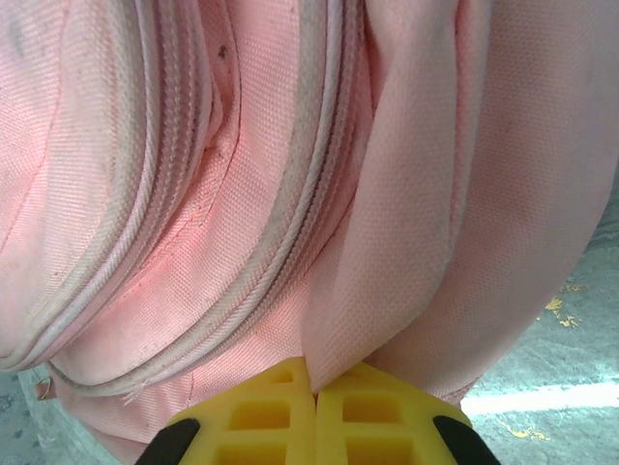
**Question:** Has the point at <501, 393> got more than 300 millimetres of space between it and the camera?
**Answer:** No.

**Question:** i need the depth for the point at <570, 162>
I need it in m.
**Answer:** Approx. 0.080 metres.

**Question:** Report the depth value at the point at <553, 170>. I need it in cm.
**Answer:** Approx. 8.0 centimetres.

